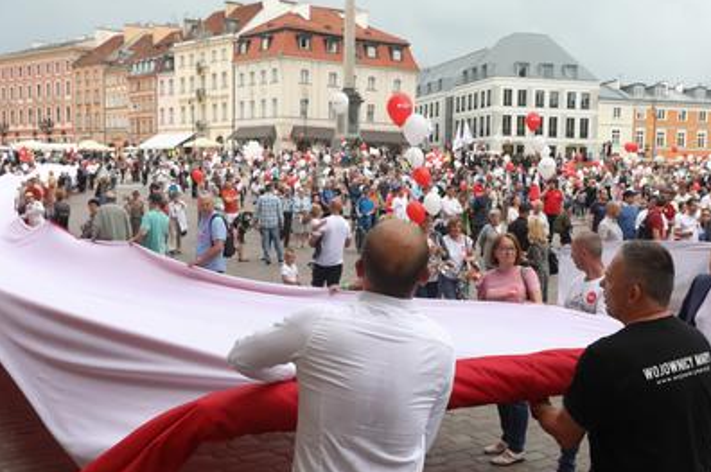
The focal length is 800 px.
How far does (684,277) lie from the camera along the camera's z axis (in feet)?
26.1

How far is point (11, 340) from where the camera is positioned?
535cm

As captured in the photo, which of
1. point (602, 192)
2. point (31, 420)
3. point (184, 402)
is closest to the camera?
point (184, 402)

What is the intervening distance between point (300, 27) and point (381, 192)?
2069 inches

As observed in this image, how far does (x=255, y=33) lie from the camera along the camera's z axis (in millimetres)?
79510

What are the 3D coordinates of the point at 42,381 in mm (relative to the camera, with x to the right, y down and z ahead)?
(-1729, 810, 4563)

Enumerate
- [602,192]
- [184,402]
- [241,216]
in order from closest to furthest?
1. [184,402]
2. [241,216]
3. [602,192]

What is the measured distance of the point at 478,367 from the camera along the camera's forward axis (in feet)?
11.6

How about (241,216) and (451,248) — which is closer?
(451,248)

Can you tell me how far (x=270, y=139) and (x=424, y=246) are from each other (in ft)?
247

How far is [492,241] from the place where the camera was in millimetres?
6516

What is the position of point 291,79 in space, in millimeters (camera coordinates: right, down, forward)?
(-5845, -14556, 76232)

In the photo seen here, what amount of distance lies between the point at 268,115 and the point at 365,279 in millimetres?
75922

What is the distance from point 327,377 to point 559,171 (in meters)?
34.2

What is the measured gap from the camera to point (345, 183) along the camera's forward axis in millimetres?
32160

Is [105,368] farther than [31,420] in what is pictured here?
No

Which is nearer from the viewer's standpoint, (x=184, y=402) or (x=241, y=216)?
(x=184, y=402)

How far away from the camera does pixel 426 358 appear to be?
250cm

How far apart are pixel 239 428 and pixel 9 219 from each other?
8.83m

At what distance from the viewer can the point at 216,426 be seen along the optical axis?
319 cm

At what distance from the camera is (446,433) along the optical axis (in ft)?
22.3

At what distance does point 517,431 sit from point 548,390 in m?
2.65

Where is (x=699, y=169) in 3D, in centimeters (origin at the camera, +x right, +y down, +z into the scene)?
(1817, -353, 4119)
